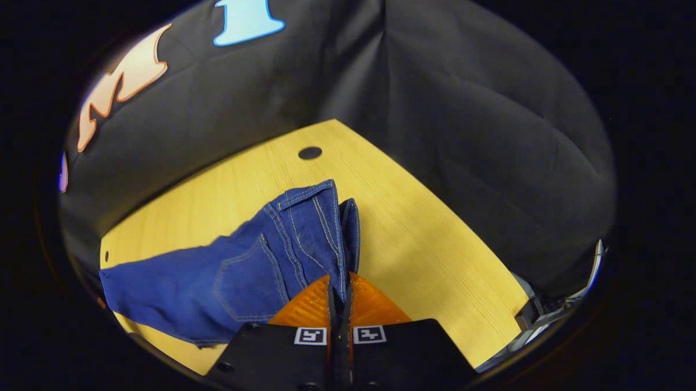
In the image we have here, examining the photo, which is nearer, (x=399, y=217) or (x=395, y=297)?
(x=395, y=297)

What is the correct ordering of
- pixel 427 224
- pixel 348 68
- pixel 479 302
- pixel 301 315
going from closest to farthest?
pixel 301 315, pixel 479 302, pixel 427 224, pixel 348 68

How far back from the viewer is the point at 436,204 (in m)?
0.24

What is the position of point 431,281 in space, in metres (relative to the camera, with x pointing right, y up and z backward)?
(0.093, -0.107, -0.171)

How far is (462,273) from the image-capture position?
16.8cm

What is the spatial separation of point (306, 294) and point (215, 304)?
0.15m

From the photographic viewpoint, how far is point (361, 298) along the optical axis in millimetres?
100

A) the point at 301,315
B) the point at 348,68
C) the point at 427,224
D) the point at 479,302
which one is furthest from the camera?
the point at 348,68

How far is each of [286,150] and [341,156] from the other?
0.11 m

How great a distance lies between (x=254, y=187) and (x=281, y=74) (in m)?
0.26

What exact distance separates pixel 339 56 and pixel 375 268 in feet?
1.57

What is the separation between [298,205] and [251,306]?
0.14m

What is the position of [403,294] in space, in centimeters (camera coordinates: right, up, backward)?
(6.0, -11.8, -16.5)

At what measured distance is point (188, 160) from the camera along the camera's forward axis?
258mm

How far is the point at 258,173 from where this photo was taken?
0.966 feet

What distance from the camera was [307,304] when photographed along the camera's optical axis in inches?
3.59

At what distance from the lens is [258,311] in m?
0.14

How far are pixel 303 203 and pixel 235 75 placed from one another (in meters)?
0.29

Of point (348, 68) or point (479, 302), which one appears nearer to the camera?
point (479, 302)

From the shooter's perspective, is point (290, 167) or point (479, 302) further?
point (290, 167)

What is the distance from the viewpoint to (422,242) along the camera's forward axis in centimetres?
20.4

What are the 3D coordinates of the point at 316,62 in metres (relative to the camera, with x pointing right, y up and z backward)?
(-0.065, 0.334, -0.307)

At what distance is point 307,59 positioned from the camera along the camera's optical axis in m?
0.29
